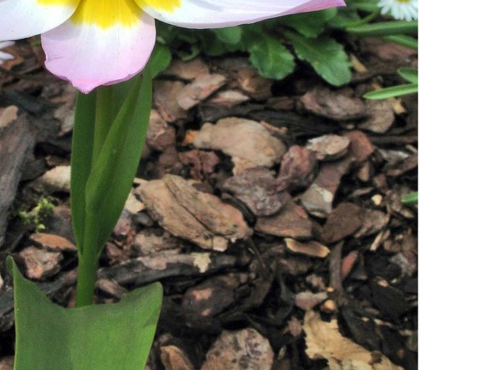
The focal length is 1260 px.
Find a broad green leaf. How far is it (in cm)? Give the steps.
Position in the image: (112, 171)
Endpoints: (79, 305), (144, 68)
Size in the image = √((144 - 79)² + (305 - 68)²) = 246 px
Physical size ≈ 5.1 cm
Distance = focal length × physical size / size in the image = 1260 × 5.1 / 246 = 26.1 cm
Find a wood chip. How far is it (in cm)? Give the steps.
Position in the image: (193, 213)
Endpoints: (140, 187), (247, 237)
Size in the image = √((247 - 140)² + (237 - 187)²) = 118 px
Physical size ≈ 3.0 cm
Distance = focal length × physical size / size in the image = 1260 × 3.0 / 118 = 32.0 cm
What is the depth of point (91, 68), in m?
0.22
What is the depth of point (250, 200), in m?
0.33
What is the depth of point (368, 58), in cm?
38.0
